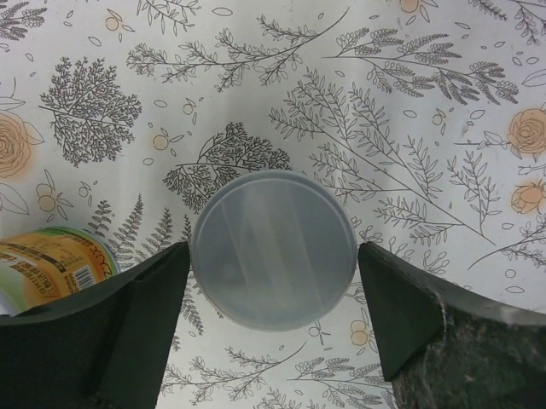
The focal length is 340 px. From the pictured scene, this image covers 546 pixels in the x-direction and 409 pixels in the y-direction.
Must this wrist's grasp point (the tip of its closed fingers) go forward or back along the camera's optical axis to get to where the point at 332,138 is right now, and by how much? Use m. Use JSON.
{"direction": "forward", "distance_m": 0.048}

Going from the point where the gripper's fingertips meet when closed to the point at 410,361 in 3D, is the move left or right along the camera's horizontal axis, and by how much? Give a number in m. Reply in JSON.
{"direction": "right", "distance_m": 0.041}

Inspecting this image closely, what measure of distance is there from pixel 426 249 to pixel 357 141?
7.9cm

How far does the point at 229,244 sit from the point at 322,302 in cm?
4.5

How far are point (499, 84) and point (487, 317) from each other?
179 mm

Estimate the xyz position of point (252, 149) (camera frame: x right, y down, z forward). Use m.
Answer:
(-0.014, -0.035, 0.199)

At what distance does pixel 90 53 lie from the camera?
0.633 ft

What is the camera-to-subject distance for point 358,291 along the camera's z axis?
0.687 ft

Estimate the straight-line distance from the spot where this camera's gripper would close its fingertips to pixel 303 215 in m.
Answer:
0.027

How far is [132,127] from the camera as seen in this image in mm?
198

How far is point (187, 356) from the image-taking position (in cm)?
21.7

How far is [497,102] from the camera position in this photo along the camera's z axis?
194 mm

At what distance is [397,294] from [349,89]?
0.424ft

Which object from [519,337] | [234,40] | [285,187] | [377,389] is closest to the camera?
[519,337]

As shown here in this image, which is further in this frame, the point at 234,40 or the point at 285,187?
the point at 234,40

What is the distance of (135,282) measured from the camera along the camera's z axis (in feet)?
0.322

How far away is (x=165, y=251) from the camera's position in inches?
5.20

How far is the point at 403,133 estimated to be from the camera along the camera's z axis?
0.197 metres

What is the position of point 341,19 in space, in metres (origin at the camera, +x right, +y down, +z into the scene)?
(0.037, -0.108, 0.189)

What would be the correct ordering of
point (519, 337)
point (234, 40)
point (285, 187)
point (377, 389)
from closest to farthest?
point (519, 337) < point (285, 187) < point (234, 40) < point (377, 389)

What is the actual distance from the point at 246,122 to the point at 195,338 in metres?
0.141

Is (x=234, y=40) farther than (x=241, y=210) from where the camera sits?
Yes

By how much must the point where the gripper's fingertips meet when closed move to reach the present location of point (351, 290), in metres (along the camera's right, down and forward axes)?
(0.048, 0.033, 0.060)

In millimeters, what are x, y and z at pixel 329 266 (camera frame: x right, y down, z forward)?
(22, 23, 134)

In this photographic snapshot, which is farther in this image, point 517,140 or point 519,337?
point 517,140

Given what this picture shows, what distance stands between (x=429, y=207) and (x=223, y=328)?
5.89 inches

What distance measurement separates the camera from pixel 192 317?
213 mm
